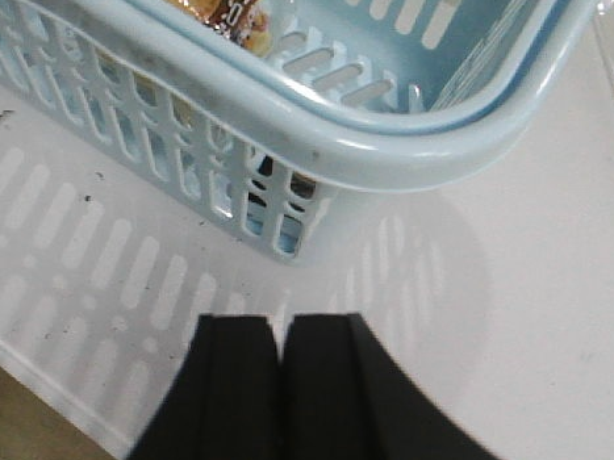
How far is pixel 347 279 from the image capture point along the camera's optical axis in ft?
1.200

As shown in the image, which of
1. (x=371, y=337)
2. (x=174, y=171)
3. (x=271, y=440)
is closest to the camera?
(x=271, y=440)

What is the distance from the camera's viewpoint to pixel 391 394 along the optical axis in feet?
0.285

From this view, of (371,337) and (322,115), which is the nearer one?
(371,337)

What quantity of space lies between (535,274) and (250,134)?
9.73 inches

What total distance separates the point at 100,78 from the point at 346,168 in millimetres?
141

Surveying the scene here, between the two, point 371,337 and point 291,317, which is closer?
point 371,337

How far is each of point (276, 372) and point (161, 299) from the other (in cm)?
25.7

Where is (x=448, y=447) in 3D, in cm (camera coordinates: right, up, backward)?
(1.6, -2.4, -7.6)

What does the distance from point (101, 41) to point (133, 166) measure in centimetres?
16.4

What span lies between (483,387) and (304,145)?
22.0 centimetres

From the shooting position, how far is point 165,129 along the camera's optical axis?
0.279m

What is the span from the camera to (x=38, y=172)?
14.19 inches

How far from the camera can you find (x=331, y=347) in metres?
0.104

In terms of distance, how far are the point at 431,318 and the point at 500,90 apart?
0.191 m

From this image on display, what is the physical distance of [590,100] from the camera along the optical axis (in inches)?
17.59

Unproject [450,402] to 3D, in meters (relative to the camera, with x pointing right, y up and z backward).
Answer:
(0.074, -0.089, -0.348)

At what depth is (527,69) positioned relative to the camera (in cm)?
20.3

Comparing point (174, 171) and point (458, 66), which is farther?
point (458, 66)

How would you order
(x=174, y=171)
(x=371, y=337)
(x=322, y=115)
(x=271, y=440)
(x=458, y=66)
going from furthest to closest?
(x=458, y=66) → (x=174, y=171) → (x=322, y=115) → (x=371, y=337) → (x=271, y=440)

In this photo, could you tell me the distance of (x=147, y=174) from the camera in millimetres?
351

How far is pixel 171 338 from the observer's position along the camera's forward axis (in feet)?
1.103

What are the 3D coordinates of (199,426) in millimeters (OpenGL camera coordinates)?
(-14, -24, -82)
